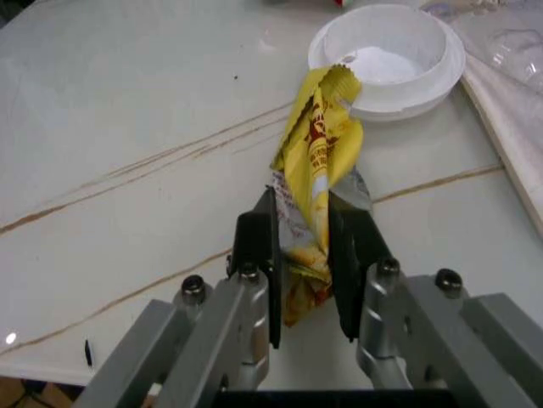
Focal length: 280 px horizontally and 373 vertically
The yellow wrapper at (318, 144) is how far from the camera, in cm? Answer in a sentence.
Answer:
The yellow wrapper at (318, 144) has a depth from the camera of 13.6 centimetres.
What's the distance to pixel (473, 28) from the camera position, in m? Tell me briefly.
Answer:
Looking through the camera, pixel (473, 28) is about 0.201 metres away.
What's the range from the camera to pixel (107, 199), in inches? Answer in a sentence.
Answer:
In this image, the depth of pixel (107, 199) is roughly 6.9 inches.
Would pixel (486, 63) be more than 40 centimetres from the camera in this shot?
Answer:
no
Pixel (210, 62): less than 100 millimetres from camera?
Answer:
no
